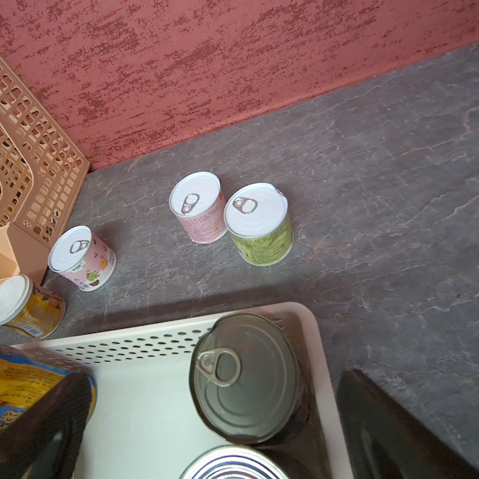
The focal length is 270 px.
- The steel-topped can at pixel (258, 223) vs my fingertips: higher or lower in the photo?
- higher
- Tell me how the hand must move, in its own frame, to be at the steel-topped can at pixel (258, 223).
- right: 53 mm, down: 37 mm, forward: 215 mm
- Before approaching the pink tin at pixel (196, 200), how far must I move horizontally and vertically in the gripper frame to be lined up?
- left: 20 mm, down: 35 mm
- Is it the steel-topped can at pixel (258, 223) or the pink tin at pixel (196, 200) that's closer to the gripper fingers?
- the steel-topped can
